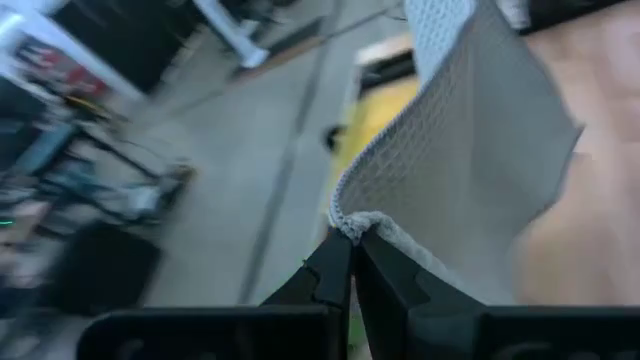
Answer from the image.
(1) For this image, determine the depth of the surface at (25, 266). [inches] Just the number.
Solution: 89
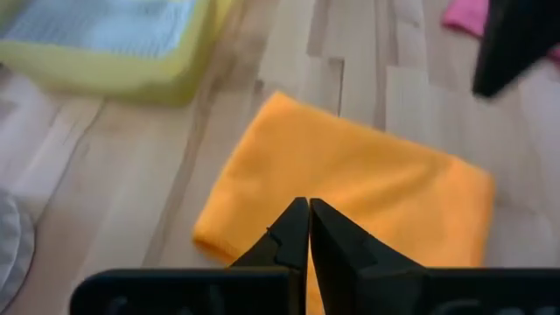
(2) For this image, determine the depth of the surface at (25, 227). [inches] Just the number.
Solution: 8
